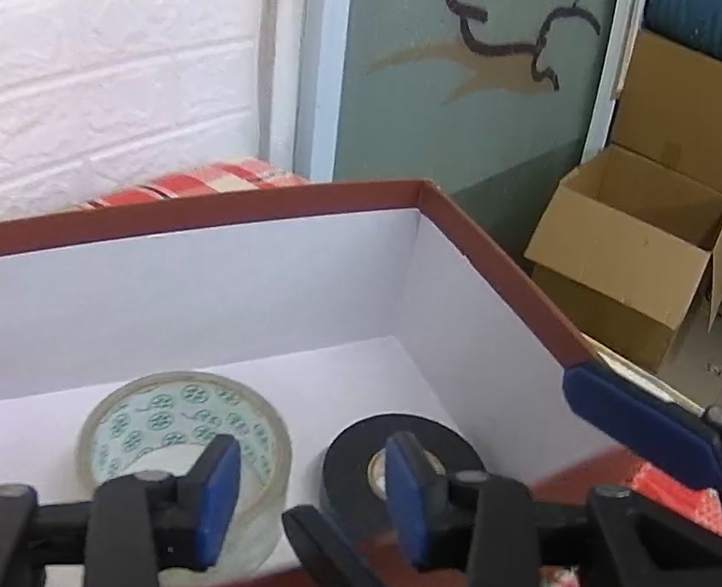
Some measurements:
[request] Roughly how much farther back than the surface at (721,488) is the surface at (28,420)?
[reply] Approx. 15.5 centimeters.
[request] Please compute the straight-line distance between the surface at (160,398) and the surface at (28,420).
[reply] Approx. 8.3 centimeters.
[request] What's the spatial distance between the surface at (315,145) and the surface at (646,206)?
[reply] Approx. 97.4 centimeters.
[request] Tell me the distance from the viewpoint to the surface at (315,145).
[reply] Approx. 68.1 centimeters.
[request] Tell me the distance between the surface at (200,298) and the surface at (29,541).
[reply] Approx. 24.2 centimeters.
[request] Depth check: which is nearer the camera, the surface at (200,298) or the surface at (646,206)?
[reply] The surface at (200,298).
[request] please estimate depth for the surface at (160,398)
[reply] Approx. 27.9 centimeters.
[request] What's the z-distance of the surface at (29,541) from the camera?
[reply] Approx. 7.9 centimeters.
